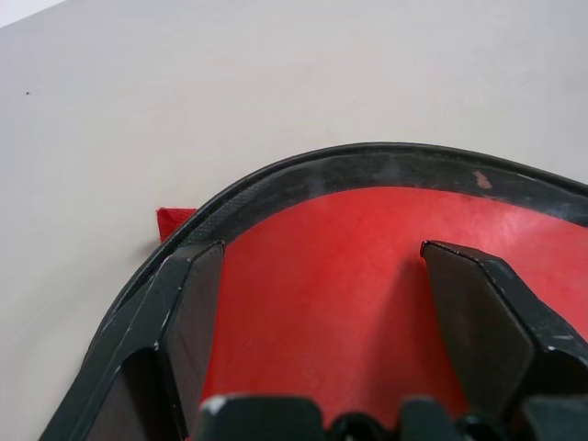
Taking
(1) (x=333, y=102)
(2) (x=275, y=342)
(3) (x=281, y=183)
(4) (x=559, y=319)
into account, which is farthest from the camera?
(1) (x=333, y=102)

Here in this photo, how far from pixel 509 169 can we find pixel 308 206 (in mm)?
77

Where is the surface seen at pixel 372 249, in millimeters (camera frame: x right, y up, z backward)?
(25, -9, -115)

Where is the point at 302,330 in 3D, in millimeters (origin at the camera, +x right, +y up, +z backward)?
(2, -29, -98)

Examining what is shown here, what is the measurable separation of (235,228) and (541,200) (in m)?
0.11

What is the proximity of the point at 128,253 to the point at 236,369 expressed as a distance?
0.06 m

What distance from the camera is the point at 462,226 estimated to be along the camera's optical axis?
122 mm

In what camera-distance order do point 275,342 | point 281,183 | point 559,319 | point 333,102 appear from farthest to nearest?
point 333,102
point 281,183
point 275,342
point 559,319

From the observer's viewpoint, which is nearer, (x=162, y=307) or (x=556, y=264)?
(x=162, y=307)

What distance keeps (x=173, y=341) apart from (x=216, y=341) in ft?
0.12

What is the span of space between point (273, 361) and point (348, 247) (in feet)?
0.14

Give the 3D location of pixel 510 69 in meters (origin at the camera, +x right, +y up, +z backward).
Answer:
(0.123, 0.087, -0.204)

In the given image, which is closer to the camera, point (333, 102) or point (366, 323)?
point (366, 323)

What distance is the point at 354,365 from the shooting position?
0.302 ft

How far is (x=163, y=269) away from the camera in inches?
2.90

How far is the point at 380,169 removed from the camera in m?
0.13

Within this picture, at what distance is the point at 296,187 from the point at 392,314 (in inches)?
2.11

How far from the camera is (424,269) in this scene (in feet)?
0.36

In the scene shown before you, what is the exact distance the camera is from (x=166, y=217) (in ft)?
0.39

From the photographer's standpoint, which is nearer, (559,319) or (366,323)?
(559,319)

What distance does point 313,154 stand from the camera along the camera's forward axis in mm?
133

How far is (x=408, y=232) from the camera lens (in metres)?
0.12

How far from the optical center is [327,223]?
121 mm
